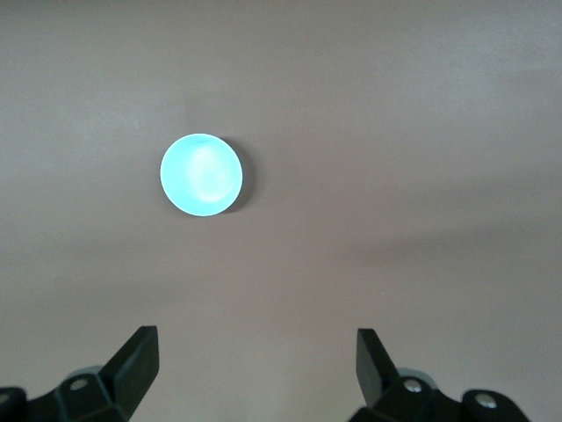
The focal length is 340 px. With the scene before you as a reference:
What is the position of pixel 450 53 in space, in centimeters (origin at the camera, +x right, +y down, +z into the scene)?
(24.2, -23.0, 48.7)

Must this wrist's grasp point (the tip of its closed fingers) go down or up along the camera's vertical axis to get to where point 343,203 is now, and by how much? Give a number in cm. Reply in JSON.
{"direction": "up", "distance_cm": 7.4}

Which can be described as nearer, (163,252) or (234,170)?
(234,170)

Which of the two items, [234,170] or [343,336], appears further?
[343,336]

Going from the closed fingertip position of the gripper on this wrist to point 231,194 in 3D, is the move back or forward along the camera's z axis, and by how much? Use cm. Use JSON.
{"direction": "forward", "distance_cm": 35.2}

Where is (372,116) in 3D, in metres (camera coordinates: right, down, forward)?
(0.134, -0.144, 0.509)

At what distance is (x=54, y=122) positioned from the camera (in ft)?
1.72

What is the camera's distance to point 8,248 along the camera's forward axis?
57.1 cm

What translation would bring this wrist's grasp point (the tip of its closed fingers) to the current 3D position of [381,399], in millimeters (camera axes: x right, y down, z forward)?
(40, -3, -62)

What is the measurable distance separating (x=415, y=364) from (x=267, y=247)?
13.15 inches

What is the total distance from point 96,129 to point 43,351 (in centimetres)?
41.5

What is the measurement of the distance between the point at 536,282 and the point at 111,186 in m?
0.71

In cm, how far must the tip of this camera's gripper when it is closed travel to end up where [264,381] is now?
50.9

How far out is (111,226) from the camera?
0.56m

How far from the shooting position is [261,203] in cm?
54.2

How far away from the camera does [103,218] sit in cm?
55.6

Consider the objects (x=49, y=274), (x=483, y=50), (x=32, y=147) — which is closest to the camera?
(x=483, y=50)

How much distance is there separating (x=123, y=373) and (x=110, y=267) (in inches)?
20.32

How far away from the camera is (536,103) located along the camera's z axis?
0.50m

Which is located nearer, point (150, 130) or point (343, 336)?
point (150, 130)

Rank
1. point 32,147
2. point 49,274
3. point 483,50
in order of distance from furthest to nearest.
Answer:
point 49,274 > point 32,147 > point 483,50

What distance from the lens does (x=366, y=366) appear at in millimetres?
129

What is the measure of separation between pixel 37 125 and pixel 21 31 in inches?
5.29

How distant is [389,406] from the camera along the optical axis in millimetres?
95

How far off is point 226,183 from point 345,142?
0.19 m

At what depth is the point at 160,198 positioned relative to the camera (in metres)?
0.55

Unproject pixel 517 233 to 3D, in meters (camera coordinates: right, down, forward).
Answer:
(0.374, 0.034, 0.537)
